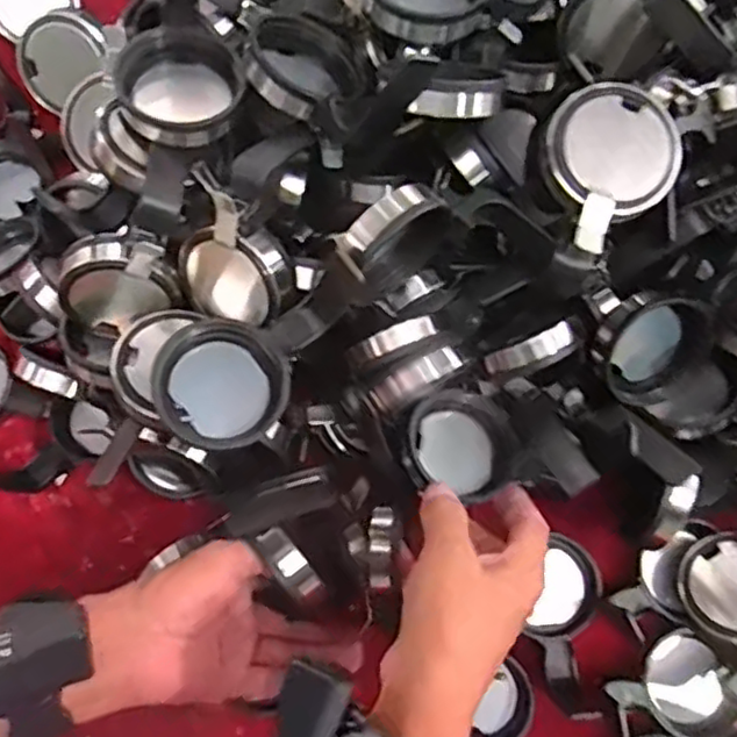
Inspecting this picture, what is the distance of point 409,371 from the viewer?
1.387 ft

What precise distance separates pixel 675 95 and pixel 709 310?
128 millimetres

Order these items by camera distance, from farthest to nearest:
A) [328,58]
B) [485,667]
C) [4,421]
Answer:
[4,421] > [328,58] > [485,667]

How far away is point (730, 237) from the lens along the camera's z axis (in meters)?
0.47

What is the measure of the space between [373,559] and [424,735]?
14.3 cm

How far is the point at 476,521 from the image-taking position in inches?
17.88

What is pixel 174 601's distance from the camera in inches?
15.90

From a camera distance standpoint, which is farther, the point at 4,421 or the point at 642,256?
the point at 4,421

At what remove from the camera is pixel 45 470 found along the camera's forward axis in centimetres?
53.0

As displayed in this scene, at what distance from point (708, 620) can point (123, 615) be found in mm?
366

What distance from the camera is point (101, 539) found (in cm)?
55.4

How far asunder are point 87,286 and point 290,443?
6.15 inches

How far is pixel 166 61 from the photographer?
441 mm

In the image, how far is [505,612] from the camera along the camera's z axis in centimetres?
36.9

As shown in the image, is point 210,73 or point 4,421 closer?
point 210,73

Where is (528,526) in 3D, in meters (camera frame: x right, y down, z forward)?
(0.091, 0.090, 0.425)

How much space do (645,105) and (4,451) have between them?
50.4 centimetres

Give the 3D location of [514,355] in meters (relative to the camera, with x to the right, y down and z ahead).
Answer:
(0.087, -0.008, 0.446)

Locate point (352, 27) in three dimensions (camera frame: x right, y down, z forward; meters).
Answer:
(-0.010, -0.209, 0.457)

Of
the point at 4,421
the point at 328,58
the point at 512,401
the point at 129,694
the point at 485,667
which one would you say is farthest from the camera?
the point at 4,421

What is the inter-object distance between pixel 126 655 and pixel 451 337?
0.25 metres

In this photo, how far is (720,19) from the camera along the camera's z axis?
0.48 meters
